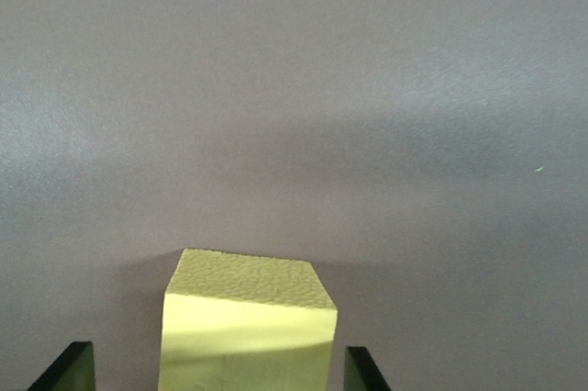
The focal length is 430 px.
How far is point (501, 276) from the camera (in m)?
0.21
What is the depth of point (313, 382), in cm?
14.9
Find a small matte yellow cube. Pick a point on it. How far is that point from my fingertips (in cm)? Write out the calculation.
Where the fingertips would meet: at (219, 367), depth ≈ 16.4 cm
Small matte yellow cube: at (248, 322), depth ≈ 14.5 cm
Ahead = object depth - fingertip depth = 14.5 - 16.4 = -1.9 cm
Right of the fingertips ≈ 1.1 cm
Down from the fingertips ≈ -2.3 cm
Total distance = sqrt(ahead^2 + right^2 + down^2) = sqrt((-1.9)^2 + 1.1^2 + (-2.3)^2) = 3.2 cm
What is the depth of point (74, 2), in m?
0.18
